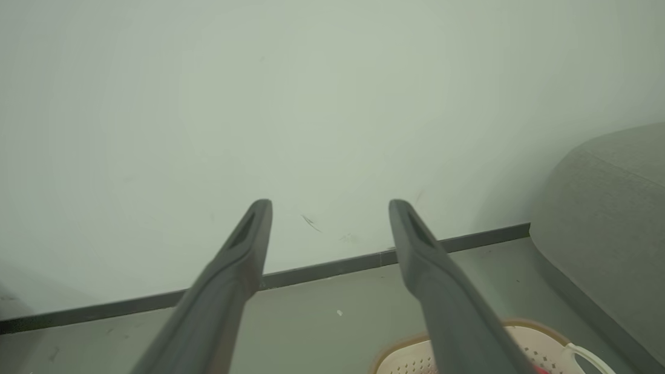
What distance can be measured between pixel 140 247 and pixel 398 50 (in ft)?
2.180

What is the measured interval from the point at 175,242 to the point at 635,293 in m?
0.811

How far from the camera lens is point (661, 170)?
14.97 inches

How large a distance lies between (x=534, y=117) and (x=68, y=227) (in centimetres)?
100.0

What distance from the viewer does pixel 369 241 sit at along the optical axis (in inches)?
28.34

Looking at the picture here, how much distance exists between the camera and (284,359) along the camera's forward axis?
0.584 metres

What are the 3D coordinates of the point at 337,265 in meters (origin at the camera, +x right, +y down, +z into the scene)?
(0.012, 0.194, 0.740)

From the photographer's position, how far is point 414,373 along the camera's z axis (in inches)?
17.59

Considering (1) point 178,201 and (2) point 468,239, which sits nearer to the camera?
(1) point 178,201

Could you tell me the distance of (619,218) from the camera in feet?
1.360

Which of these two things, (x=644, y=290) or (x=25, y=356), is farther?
(x=25, y=356)

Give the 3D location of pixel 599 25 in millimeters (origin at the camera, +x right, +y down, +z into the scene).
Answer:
(516, -311, 519)

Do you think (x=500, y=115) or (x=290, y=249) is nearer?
(x=500, y=115)

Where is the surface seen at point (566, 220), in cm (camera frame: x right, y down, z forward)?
(41.3, 6.0, 51.1)

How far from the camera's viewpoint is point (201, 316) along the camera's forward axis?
65 millimetres

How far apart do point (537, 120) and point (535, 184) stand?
17.2 centimetres

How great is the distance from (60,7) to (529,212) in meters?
1.029

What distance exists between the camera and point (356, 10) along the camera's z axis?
46.6 centimetres

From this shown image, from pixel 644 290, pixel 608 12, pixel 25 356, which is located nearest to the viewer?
pixel 644 290

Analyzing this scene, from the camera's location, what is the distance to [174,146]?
21.39 inches

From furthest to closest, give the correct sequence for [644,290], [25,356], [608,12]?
[25,356]
[608,12]
[644,290]

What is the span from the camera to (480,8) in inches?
19.12

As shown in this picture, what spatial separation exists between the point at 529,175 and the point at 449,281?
0.752 metres
